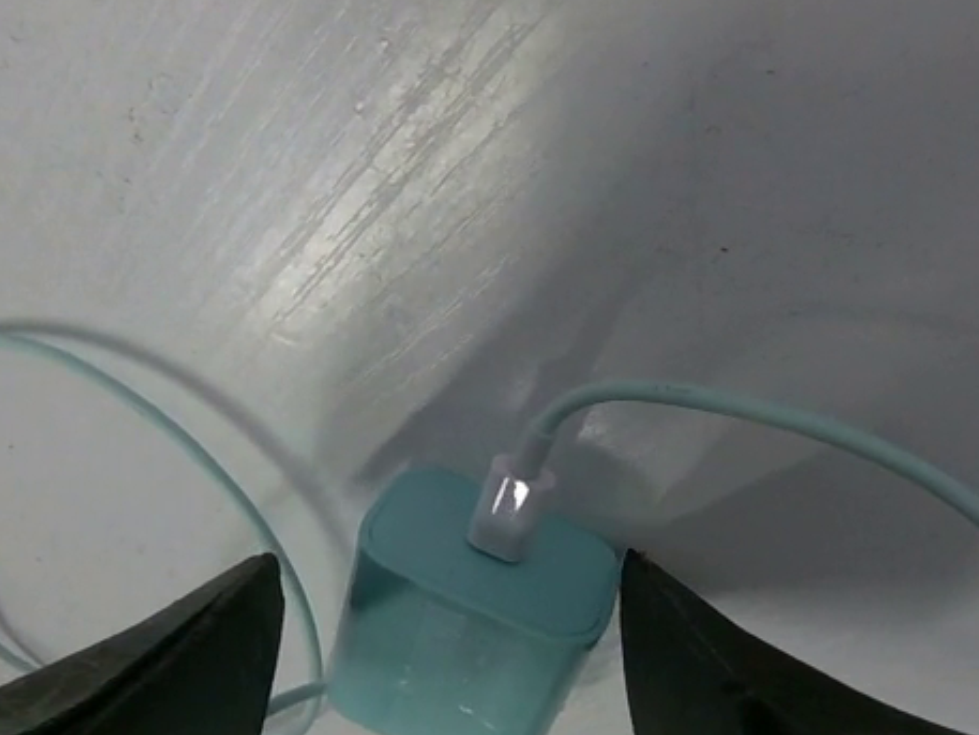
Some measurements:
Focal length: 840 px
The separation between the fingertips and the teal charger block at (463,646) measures 19mm.
